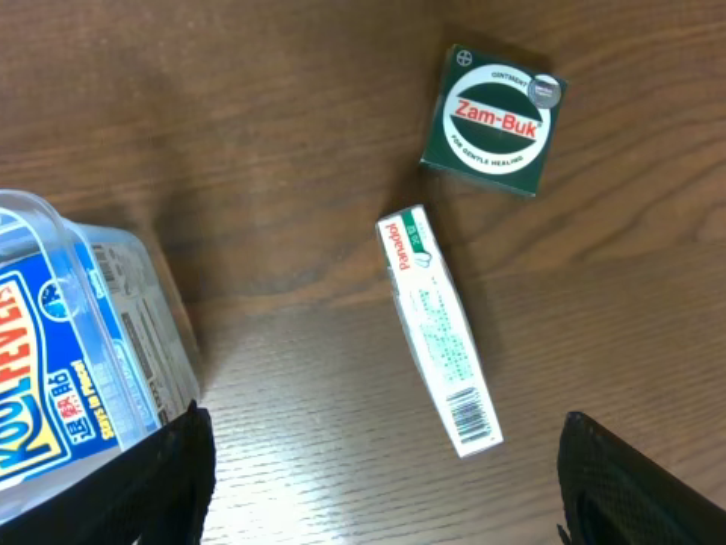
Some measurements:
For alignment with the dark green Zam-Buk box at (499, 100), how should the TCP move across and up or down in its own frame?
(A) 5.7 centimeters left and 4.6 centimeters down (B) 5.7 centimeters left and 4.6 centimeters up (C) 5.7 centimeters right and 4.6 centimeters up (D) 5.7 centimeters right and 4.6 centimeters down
(C) 5.7 centimeters right and 4.6 centimeters up

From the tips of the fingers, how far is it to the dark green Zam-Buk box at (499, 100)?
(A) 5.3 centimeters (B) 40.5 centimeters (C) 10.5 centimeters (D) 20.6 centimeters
(D) 20.6 centimeters

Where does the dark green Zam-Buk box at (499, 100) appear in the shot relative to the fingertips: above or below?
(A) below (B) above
(B) above

